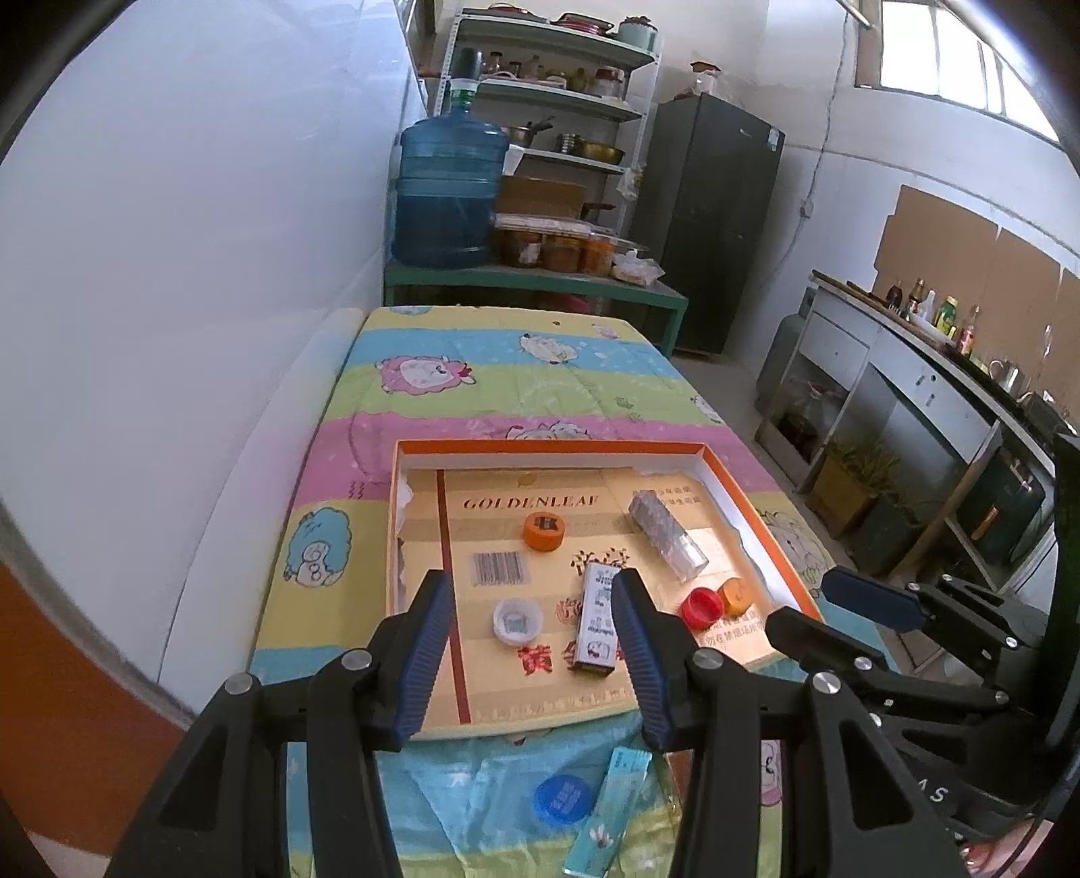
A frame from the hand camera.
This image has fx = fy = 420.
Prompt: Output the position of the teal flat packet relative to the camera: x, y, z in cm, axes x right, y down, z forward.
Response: (3.8, 17.9, 15.7)

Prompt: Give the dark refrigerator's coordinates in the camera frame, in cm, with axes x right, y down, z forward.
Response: (91.7, -128.9, 166.2)

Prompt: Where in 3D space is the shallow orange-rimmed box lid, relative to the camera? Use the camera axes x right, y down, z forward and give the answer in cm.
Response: (1.8, -2.1, 36.4)

